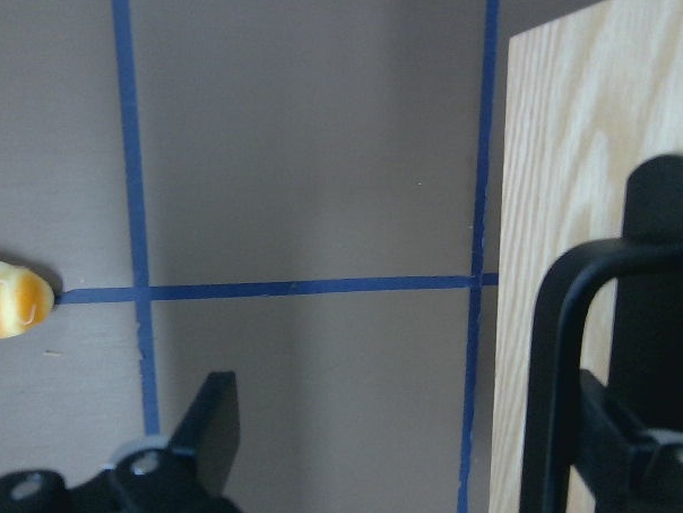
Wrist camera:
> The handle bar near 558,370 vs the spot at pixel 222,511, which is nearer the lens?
spot at pixel 222,511
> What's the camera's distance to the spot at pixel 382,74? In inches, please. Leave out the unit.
14.1
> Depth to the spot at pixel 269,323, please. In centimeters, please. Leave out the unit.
37.8
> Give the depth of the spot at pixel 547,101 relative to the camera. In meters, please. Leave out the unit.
0.188
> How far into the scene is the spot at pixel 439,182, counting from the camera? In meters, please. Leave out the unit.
0.381
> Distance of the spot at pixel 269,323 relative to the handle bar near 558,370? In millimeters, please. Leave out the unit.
272
